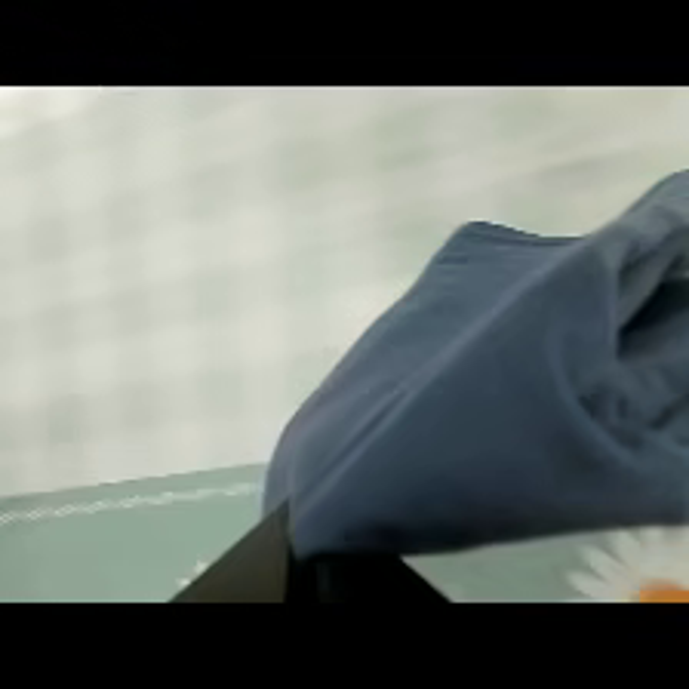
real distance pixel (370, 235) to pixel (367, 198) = 3 centimetres
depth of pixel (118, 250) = 60 centimetres
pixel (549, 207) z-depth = 47 centimetres
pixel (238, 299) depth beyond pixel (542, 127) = 10 centimetres
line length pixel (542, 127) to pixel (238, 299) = 25 centimetres
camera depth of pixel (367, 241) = 52 centimetres
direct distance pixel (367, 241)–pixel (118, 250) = 22 centimetres
